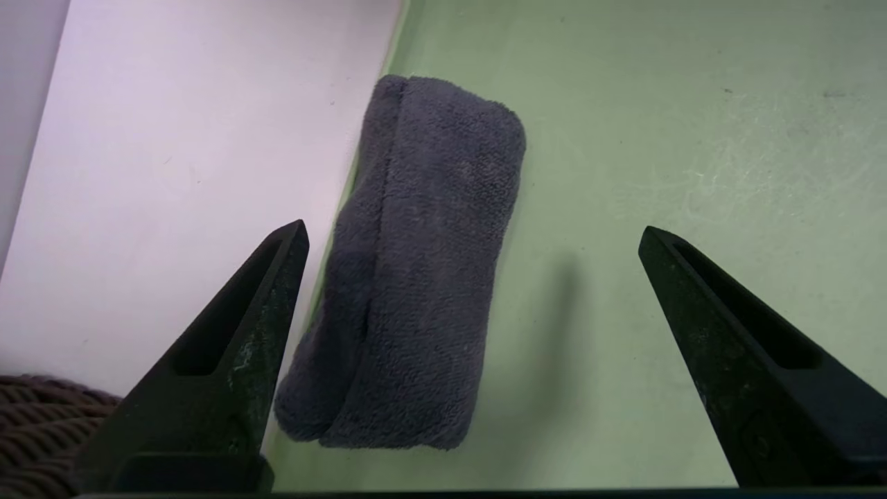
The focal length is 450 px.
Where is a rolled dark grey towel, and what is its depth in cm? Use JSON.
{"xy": [423, 263], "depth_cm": 12.7}
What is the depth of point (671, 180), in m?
0.163
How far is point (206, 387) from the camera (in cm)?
7.1
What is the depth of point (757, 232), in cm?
15.7
